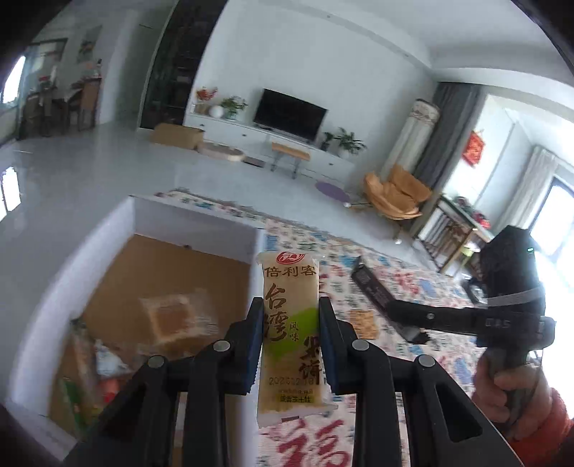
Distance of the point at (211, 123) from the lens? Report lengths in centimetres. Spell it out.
Two hundred forty-two centimetres
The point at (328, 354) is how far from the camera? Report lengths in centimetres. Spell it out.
Nine centimetres
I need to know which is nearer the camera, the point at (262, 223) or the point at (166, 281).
The point at (166, 281)
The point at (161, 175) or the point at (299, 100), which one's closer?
The point at (161, 175)
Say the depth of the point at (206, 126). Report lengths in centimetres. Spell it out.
Two hundred forty-four centimetres
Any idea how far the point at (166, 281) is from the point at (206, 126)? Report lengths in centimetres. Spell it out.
Two hundred seventy-seven centimetres
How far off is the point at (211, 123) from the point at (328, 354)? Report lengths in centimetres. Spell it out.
Three hundred four centimetres
